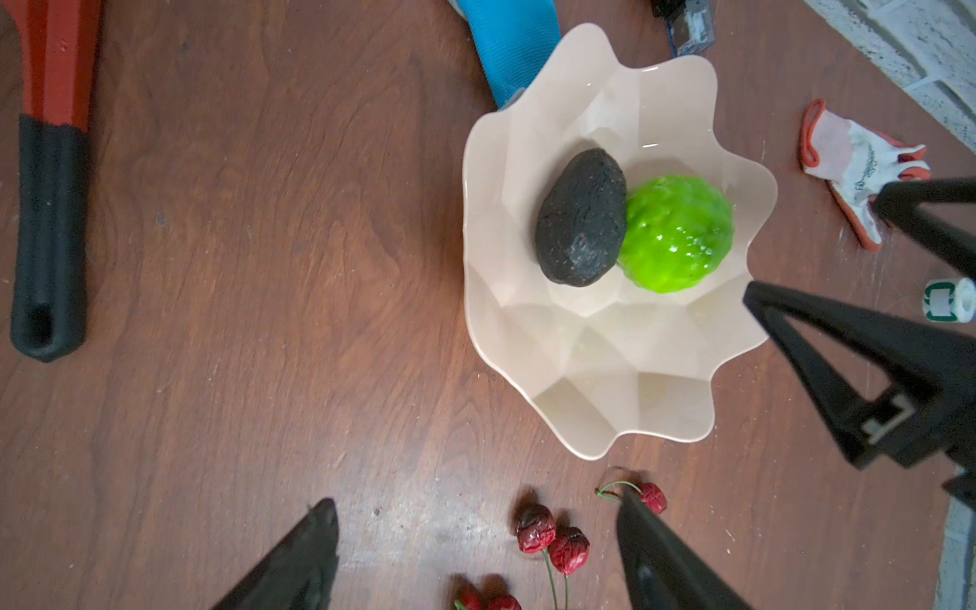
Query: Trimming the image upward from its lower edge, which of the dark bumpy avocado or the blue glove is the last to be trimmed off?
(1) the blue glove
(2) the dark bumpy avocado
Result: (1) the blue glove
Query: Sweeping a ruler's edge bottom-to-top across the picture, which object does it meet first, the dark bumpy avocado or the blue glove?
(1) the blue glove
(2) the dark bumpy avocado
Result: (2) the dark bumpy avocado
